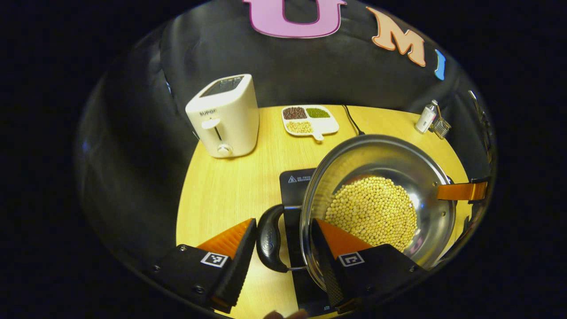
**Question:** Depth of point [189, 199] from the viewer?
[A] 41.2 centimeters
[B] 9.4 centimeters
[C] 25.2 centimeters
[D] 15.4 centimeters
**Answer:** [C]

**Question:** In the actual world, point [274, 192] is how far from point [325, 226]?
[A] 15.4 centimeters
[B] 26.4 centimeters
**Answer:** [A]

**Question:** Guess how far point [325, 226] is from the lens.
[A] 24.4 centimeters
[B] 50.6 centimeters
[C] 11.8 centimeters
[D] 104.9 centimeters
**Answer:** [C]

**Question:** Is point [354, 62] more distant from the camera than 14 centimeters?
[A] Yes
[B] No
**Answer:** [A]

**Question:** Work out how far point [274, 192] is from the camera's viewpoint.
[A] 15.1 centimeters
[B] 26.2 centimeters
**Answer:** [B]

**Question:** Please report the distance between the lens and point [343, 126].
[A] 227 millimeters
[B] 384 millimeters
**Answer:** [B]

